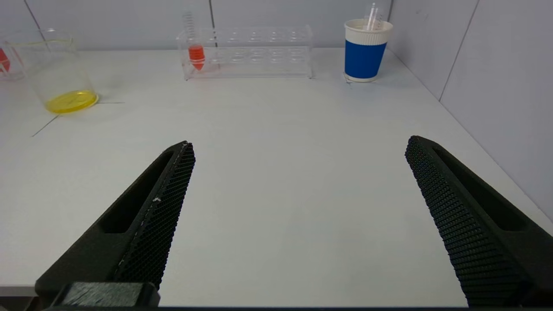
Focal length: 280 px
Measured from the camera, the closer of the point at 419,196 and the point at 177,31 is the point at 419,196.
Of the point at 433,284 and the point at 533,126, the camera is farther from the point at 533,126.
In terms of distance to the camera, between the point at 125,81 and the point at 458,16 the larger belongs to the point at 125,81.
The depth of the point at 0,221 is 27cm.
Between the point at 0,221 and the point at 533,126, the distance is 53cm.
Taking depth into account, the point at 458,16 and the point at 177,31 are 56cm apart.
